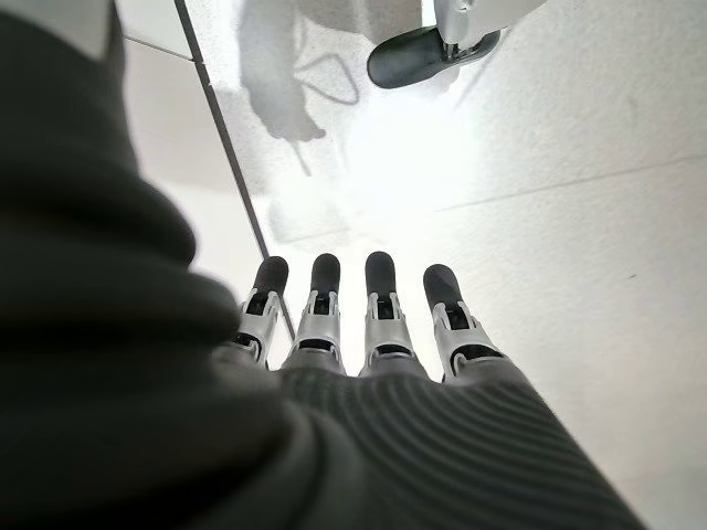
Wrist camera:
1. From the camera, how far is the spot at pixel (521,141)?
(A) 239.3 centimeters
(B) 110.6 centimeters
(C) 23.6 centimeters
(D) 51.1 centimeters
D
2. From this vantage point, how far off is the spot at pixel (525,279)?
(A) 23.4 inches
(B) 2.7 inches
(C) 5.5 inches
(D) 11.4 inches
A
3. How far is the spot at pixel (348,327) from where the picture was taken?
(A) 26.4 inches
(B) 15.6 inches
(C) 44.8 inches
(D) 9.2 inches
A
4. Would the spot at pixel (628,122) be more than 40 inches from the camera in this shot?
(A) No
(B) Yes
A
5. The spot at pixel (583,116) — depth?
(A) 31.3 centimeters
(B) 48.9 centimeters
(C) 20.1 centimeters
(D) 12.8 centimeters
B
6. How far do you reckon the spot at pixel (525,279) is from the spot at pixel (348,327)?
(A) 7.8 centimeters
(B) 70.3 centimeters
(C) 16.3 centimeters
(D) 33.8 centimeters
D
